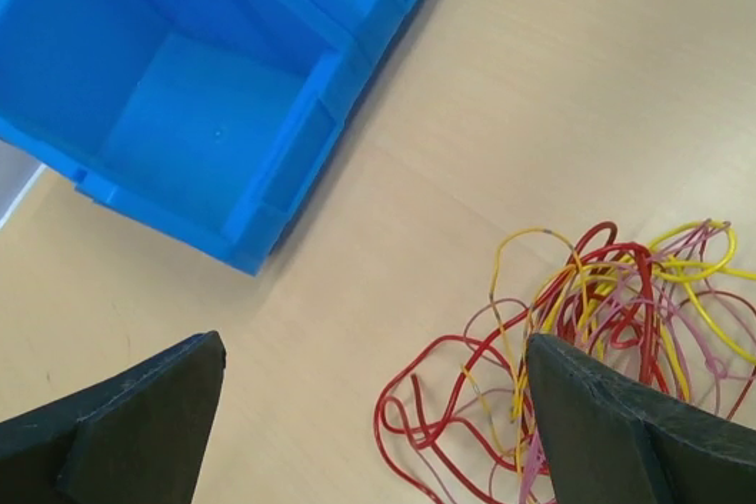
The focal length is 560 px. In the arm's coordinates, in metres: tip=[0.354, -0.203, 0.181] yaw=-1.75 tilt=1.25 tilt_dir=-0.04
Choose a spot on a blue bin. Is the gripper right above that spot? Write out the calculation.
Blue bin: pixel (177, 73)
Going straight down, the gripper lands at: (506, 407)
Offset right in the picture ≈ -0.244 m
Offset up in the picture ≈ 0.274 m
Picture right, in the arm's axes = (cos(yaw), sin(yaw)) = (cos(-1.75), sin(-1.75)) = (-0.178, -0.984)
Picture up, in the arm's axes = (-sin(yaw), cos(yaw)) = (0.984, -0.178)
Move = offset right × picture right + offset up × picture up = -0.244 × (-0.178, -0.984) + 0.274 × (0.984, -0.178) = (0.313, 0.191) m
New position = tip + move = (0.354, -0.203) + (0.313, 0.191) = (0.667, -0.012) m
Length of the move = √(0.313² + 0.191²) = 0.367 m
Lined up (within 0.02 m)? 0.367 ≥ 0.02, so no
